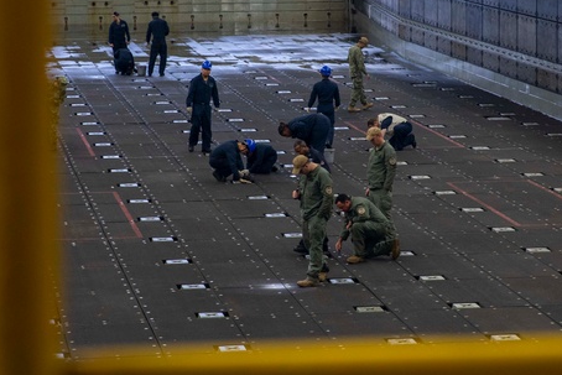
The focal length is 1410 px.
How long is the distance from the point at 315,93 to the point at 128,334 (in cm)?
998

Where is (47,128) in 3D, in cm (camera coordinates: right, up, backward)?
(-32, 8, -193)

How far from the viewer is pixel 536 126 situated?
1023 inches

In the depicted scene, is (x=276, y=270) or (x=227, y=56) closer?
(x=276, y=270)

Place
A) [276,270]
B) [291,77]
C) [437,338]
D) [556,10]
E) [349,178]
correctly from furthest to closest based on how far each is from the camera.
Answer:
[291,77] → [556,10] → [349,178] → [276,270] → [437,338]

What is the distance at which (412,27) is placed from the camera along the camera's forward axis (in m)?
36.0

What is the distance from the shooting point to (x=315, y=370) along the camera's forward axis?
76.3 inches

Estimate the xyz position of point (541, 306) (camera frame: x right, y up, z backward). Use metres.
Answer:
(2.70, -1.23, -14.70)

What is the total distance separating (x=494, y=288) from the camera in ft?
50.5

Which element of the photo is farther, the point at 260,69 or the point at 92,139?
the point at 260,69

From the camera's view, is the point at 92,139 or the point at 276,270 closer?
the point at 276,270

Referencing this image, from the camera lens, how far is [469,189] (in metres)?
20.5

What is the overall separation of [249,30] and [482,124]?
752 inches

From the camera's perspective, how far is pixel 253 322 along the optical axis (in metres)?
14.3

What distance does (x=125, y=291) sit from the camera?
15.5m

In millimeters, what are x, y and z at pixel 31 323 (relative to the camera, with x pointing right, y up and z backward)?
(-327, -178, -1878)

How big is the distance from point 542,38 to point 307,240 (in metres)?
12.7

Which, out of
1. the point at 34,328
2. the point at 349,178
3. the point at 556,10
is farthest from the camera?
the point at 556,10

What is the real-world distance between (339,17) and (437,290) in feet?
97.7

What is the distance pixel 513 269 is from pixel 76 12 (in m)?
29.9

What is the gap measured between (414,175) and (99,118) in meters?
8.04

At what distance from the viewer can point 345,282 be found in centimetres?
1577

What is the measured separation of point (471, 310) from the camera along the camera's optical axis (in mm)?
14612
